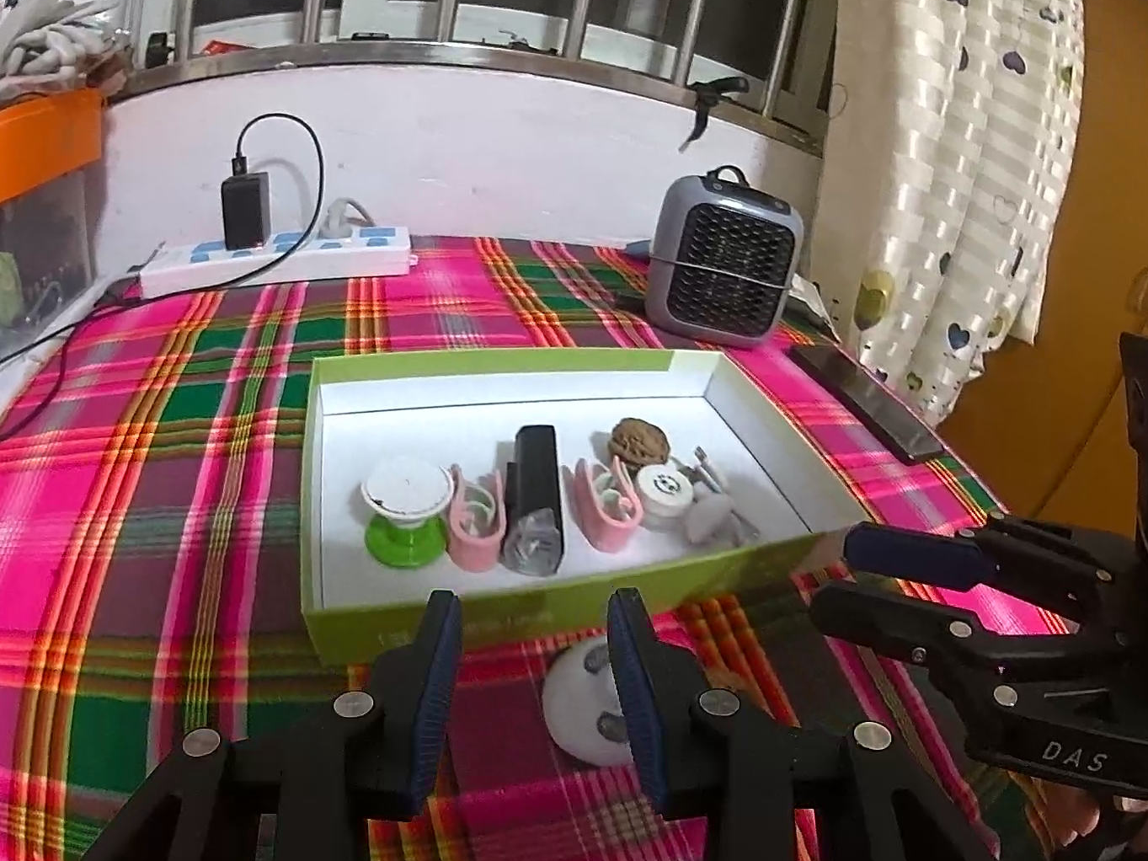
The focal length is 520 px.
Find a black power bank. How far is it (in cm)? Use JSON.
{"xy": [534, 494], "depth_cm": 20.2}
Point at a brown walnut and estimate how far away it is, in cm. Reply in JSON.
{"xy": [639, 439], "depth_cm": 24.2}
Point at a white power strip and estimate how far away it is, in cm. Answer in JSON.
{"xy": [343, 259], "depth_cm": 39.9}
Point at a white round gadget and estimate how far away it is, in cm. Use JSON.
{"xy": [582, 703], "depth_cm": 15.0}
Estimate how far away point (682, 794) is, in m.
0.064
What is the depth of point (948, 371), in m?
0.730
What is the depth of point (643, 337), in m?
0.396
